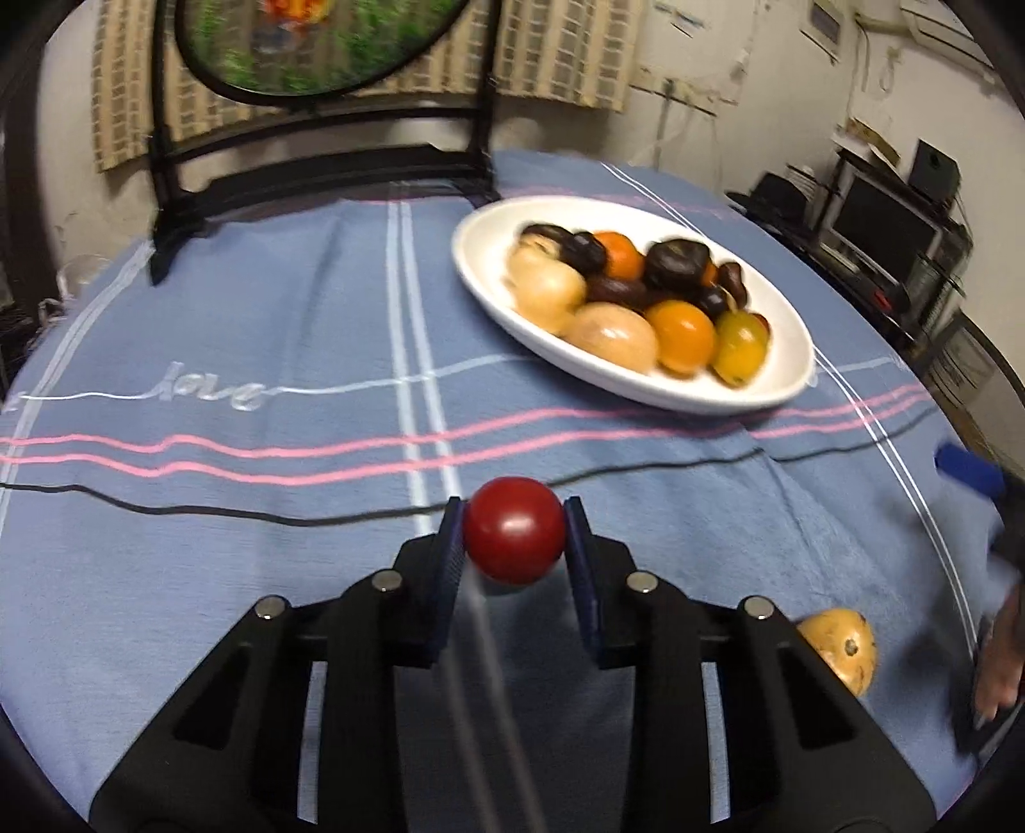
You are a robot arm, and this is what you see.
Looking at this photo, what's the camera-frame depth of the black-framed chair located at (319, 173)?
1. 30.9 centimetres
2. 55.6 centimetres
1. 30.9 centimetres
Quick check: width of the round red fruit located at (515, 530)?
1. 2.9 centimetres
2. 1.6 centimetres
1. 2.9 centimetres
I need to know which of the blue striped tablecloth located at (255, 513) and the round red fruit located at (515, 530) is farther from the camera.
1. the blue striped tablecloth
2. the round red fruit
1. the blue striped tablecloth
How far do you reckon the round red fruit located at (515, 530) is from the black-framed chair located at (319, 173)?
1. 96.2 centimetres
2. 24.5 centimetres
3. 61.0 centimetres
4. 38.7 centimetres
4. 38.7 centimetres
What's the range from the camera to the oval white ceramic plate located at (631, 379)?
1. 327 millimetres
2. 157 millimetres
2. 157 millimetres
